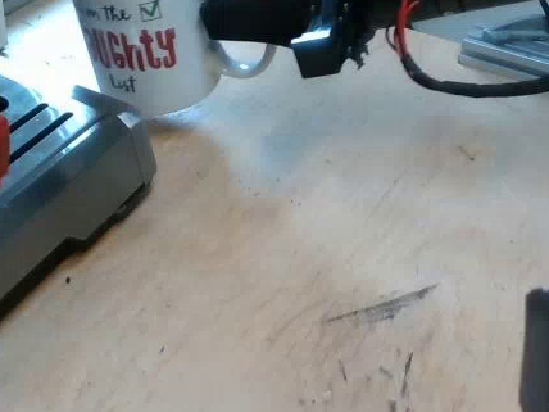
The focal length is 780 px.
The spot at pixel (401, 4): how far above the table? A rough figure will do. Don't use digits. thirteen centimetres
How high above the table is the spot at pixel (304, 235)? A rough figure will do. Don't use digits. zero centimetres
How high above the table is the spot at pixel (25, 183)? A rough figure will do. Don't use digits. six centimetres
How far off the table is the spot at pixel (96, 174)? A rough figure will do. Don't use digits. four centimetres
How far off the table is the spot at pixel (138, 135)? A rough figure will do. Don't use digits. five centimetres
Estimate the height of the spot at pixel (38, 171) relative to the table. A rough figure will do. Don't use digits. six centimetres
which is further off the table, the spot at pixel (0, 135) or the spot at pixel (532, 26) the spot at pixel (0, 135)
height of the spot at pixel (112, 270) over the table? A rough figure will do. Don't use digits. zero centimetres
